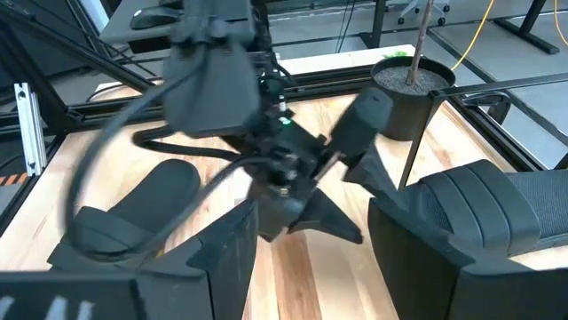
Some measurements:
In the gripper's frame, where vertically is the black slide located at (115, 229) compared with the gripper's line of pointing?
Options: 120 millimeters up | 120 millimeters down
120 millimeters down
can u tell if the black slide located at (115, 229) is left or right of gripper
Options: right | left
left
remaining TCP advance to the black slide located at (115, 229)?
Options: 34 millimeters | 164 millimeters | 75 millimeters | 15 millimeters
164 millimeters
